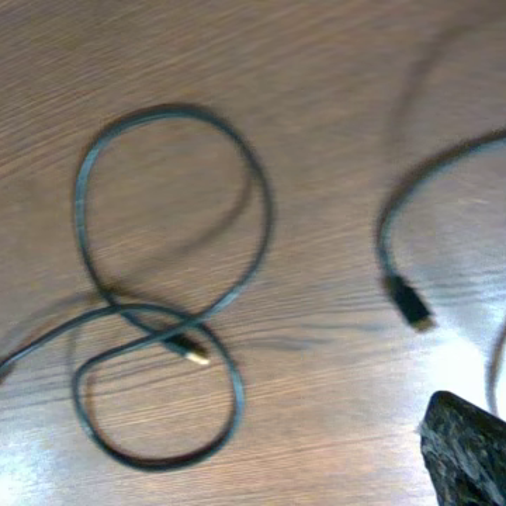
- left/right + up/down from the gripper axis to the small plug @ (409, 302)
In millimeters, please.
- Right: 123 millimeters; down: 73 millimeters.
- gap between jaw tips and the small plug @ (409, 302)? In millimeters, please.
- 222 millimeters.
